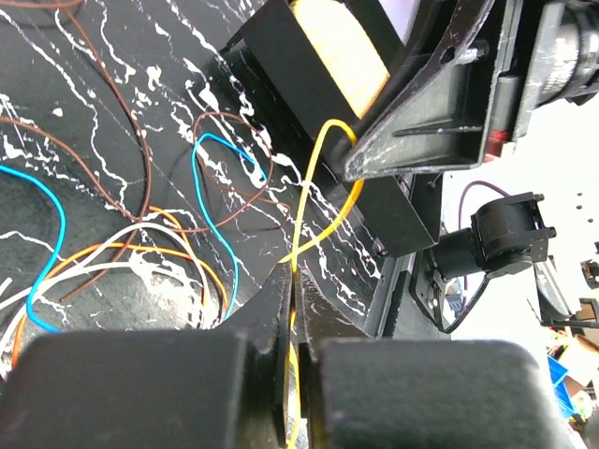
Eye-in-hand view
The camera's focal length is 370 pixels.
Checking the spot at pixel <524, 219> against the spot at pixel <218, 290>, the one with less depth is the spot at pixel <218, 290>.
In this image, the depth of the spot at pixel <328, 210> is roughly 379 mm.
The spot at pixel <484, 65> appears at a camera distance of 184 mm.
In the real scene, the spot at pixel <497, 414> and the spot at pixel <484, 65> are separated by 198 mm, point to point.
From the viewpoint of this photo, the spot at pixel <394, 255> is 396 mm away.
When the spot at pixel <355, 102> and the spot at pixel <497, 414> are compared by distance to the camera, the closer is the spot at pixel <497, 414>.
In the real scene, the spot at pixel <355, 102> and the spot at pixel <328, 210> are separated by 133 mm, point to point.
